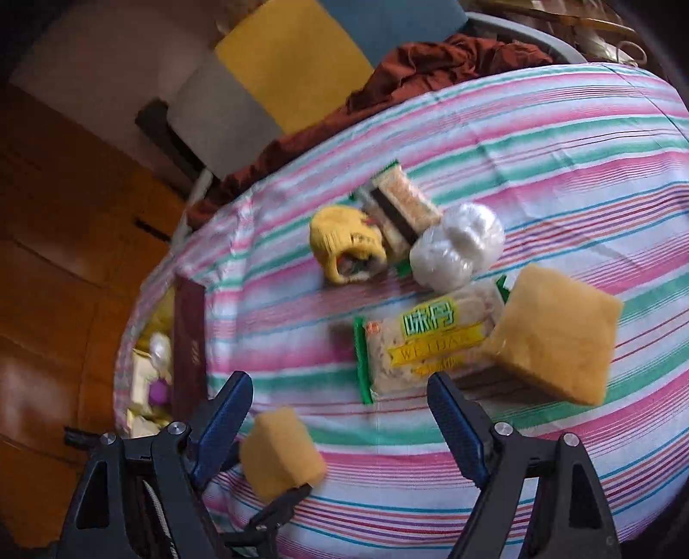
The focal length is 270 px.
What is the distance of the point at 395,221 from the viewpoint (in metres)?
0.20

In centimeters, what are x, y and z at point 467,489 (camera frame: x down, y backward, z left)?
(11.2, -11.2, -7.6)

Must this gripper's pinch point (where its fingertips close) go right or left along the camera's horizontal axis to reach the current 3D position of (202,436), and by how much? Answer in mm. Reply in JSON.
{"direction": "left", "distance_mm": 44}

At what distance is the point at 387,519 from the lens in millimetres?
127

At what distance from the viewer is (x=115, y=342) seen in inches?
32.87

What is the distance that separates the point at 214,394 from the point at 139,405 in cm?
25.6

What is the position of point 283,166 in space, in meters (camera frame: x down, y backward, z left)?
(-0.226, -0.401, 0.094)

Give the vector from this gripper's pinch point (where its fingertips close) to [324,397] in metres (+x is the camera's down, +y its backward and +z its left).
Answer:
(0.039, -0.065, 0.012)

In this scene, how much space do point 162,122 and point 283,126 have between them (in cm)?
63.0

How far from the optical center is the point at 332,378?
0.646ft

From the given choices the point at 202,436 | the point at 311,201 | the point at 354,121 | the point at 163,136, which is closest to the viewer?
the point at 202,436

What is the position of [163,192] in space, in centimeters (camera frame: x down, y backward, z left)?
(-61.0, -117.5, 99.5)

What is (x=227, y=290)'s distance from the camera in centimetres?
33.9

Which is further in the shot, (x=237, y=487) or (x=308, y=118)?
(x=308, y=118)

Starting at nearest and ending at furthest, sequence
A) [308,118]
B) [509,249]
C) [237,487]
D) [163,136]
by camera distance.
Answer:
[509,249]
[237,487]
[308,118]
[163,136]

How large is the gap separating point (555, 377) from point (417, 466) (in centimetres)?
9.8

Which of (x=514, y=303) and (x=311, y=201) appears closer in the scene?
(x=514, y=303)

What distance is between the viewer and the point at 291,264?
0.28 metres

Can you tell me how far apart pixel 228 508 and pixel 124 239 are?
1305 mm

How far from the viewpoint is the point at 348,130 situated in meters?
0.34

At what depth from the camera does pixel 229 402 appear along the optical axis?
0.288 feet

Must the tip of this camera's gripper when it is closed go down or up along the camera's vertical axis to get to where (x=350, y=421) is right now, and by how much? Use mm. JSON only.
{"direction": "down", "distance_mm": 50}

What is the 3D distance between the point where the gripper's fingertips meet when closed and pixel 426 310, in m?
0.07

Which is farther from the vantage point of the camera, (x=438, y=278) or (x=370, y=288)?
(x=370, y=288)

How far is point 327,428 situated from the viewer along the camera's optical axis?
0.593 ft

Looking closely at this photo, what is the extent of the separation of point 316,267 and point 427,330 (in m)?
0.14

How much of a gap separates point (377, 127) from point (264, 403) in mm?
354
